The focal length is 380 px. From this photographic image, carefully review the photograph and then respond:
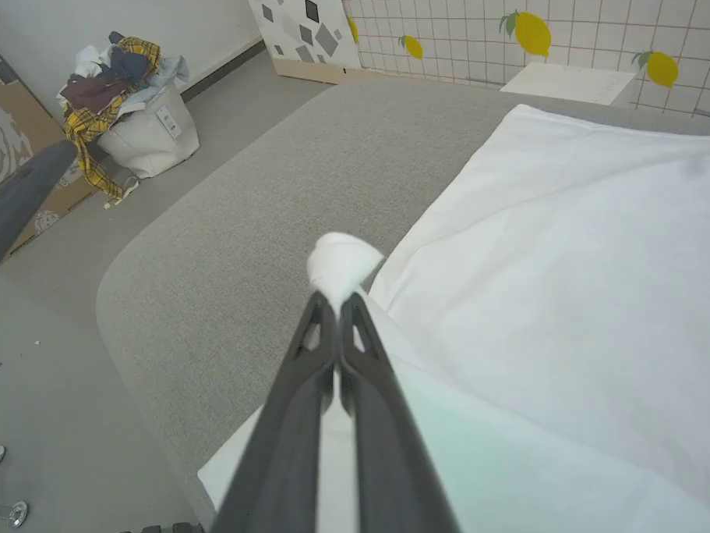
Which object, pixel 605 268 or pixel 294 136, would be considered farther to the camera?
pixel 294 136

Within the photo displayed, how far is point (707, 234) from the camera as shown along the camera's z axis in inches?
9.70

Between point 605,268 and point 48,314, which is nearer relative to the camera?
point 605,268

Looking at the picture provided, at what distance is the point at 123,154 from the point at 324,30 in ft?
2.76

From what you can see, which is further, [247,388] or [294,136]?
[294,136]

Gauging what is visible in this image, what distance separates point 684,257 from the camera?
9.50 inches

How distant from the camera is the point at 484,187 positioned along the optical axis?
325mm

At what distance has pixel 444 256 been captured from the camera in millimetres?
286

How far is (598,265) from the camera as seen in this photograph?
0.25 meters

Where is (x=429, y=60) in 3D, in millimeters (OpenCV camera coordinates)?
(210, -583, 1093)

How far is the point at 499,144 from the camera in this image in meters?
0.36

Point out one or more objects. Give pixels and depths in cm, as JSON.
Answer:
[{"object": "garment", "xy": [601, 297], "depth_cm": 23.8}]

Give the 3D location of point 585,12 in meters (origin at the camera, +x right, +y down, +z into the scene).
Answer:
(0.449, -0.495, 0.759)

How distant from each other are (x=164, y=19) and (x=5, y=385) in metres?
1.49

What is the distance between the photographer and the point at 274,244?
35.5 cm

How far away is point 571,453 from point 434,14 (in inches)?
42.51

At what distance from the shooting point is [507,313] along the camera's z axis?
0.25 m

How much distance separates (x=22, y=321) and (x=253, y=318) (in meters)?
1.24
